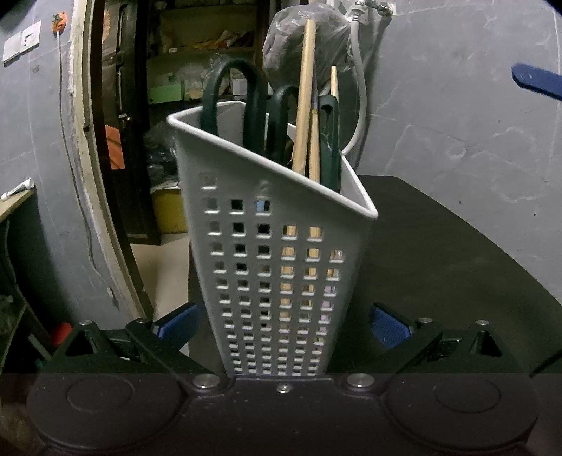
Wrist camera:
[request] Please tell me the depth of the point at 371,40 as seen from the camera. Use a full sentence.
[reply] From the viewpoint of this photo, the point at 371,40 is 0.569 metres away.
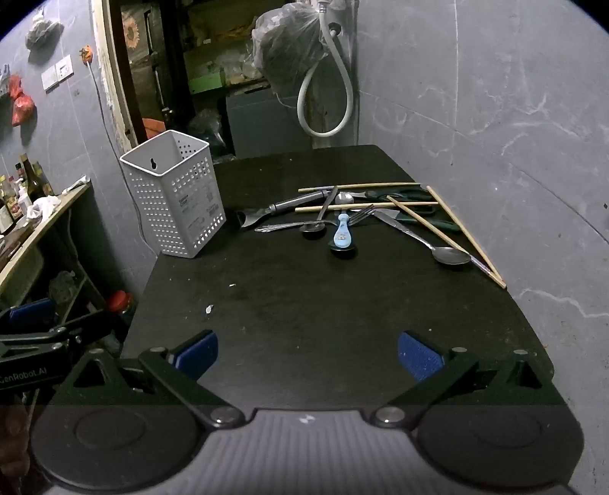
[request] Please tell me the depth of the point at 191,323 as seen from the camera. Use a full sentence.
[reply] From the viewpoint of this photo, the point at 191,323 is 0.320 metres away.
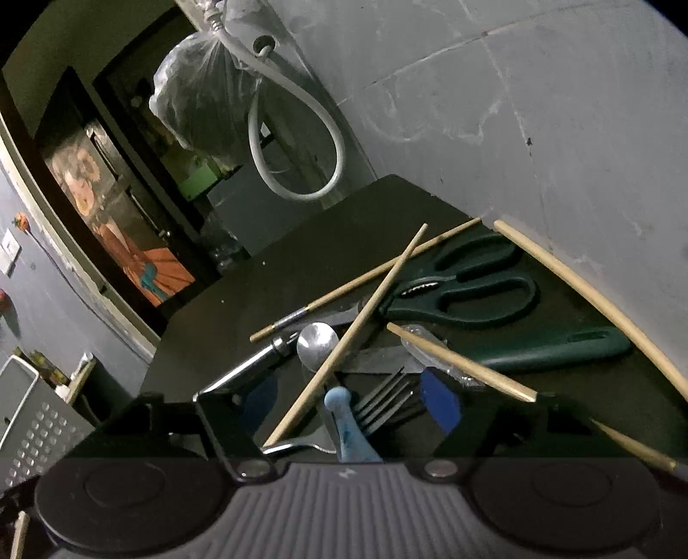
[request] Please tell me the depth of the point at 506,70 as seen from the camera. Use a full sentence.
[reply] From the viewpoint of this photo, the point at 506,70 is 0.106 metres away.
